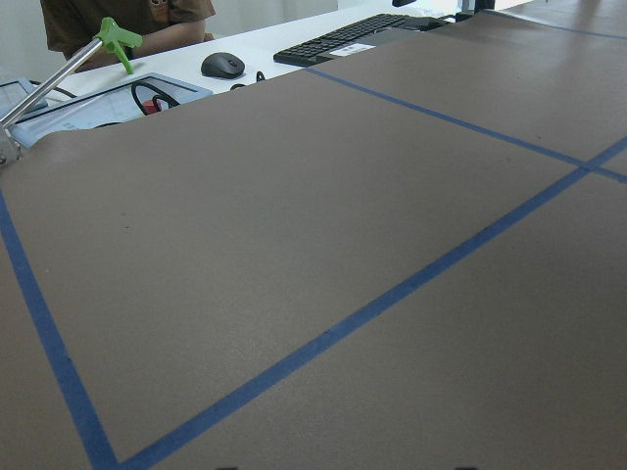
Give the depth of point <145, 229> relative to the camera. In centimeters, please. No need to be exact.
Approximately 34 centimeters.

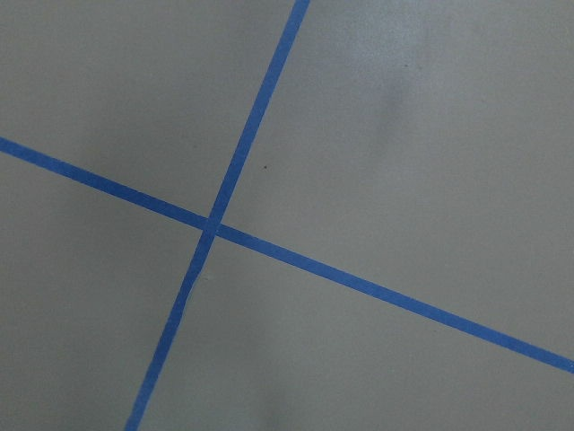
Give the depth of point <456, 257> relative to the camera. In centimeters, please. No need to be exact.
Approximately 33 centimeters.

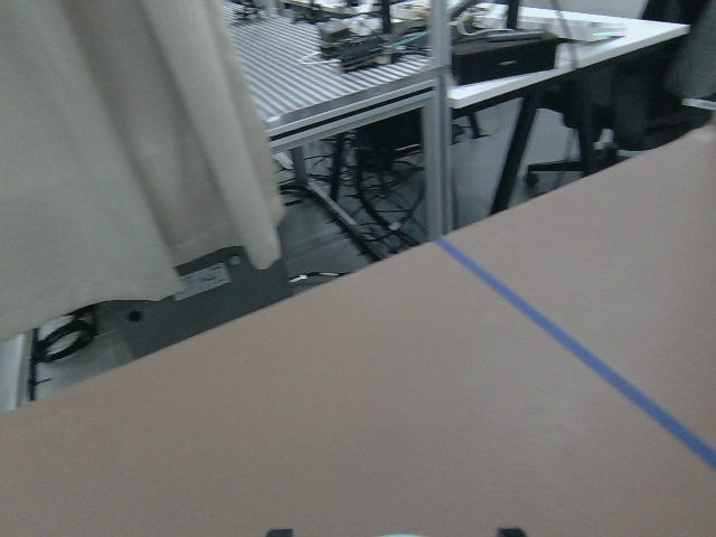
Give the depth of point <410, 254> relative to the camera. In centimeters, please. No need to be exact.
Approximately 51 centimeters.

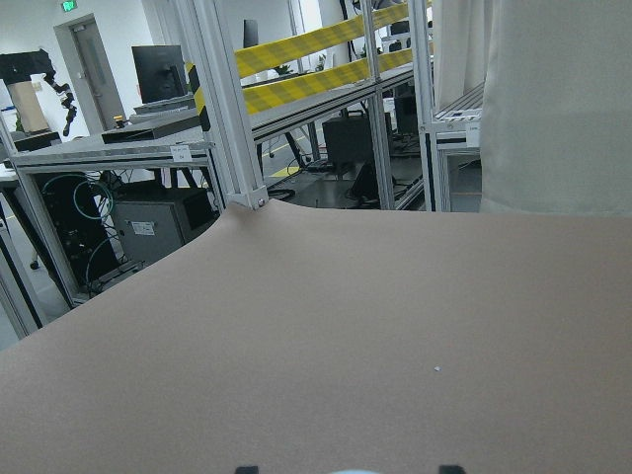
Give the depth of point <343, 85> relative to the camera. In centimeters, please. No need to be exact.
Approximately 206 centimeters.

